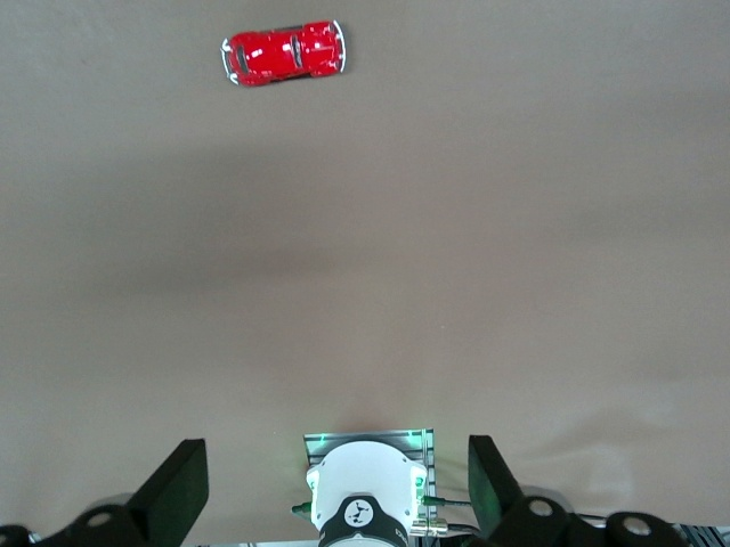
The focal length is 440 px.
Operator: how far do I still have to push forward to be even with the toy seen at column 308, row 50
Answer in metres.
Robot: Approximately 0.265 m
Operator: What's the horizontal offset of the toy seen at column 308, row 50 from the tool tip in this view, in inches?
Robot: Left by 1.8 in
